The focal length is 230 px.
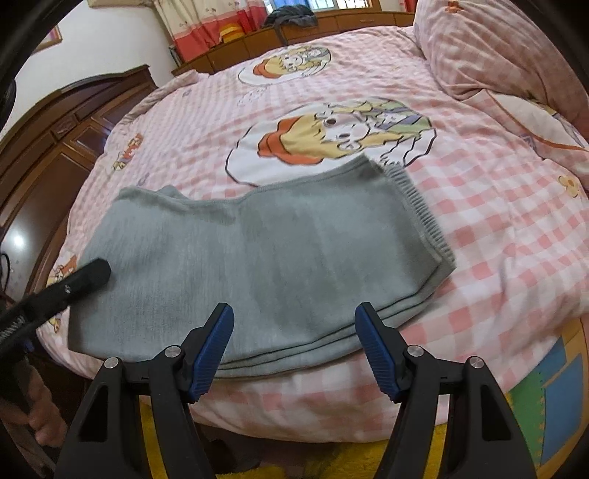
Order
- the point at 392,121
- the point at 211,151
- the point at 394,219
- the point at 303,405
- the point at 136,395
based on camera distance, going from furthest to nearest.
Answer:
the point at 211,151 > the point at 392,121 > the point at 394,219 > the point at 303,405 > the point at 136,395

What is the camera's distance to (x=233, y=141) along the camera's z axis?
0.394 metres

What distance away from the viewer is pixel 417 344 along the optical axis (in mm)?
125

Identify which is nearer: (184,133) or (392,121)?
(392,121)

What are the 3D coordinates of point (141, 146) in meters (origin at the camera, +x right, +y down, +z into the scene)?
(-0.549, -0.361, 0.615)

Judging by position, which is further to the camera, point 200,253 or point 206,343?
point 200,253

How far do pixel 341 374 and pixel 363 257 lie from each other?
0.085 meters

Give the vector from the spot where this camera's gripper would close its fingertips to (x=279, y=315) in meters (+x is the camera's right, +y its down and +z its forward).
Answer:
(-0.013, 0.013, 0.031)

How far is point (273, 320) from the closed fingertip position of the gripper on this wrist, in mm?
38

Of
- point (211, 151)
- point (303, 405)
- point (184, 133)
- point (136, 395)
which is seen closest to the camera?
point (136, 395)

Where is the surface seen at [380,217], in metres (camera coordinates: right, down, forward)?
(0.067, -0.024, 0.171)

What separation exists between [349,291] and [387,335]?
0.063 m

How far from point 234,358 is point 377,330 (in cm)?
10.8

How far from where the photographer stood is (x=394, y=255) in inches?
5.97

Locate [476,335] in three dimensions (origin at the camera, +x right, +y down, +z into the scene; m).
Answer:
(0.123, 0.060, 0.110)

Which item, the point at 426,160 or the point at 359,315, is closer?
the point at 359,315

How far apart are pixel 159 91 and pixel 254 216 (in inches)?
46.56

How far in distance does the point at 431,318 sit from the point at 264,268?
0.134m

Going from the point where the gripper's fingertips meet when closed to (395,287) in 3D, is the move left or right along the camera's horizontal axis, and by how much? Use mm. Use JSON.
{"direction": "right", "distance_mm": 66}

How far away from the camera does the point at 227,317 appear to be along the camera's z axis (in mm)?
106

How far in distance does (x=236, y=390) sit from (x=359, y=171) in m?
0.220

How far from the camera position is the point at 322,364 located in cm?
14.2

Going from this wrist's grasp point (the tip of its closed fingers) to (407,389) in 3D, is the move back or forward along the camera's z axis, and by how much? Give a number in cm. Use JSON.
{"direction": "back", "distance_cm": 6.8}

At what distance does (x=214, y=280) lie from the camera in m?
0.190

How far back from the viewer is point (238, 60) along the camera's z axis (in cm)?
155.0

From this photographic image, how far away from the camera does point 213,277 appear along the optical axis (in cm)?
19.1

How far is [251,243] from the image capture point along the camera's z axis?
204 mm
